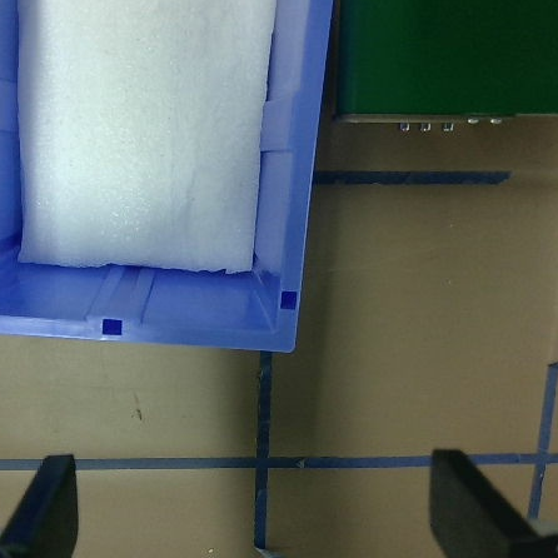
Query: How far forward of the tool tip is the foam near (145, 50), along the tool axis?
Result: 239 millimeters.
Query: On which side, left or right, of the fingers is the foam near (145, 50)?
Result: Left.
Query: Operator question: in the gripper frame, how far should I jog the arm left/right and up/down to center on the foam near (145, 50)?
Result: 52 millimeters to the left; 168 millimeters up.
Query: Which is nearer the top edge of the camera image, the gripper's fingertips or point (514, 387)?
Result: Point (514, 387).
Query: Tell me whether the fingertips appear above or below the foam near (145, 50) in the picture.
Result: Below.
